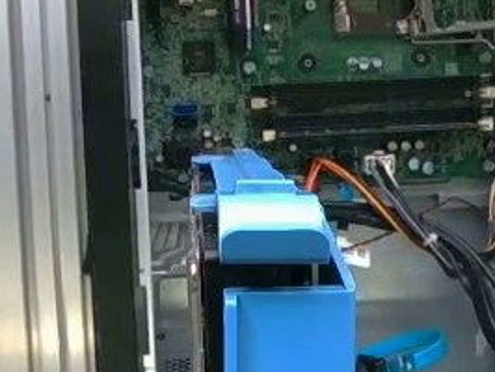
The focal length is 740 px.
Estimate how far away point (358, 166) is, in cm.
47.1
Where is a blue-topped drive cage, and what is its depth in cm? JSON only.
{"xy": [274, 292], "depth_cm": 10.8}
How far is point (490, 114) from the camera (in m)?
0.473
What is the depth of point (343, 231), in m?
0.445
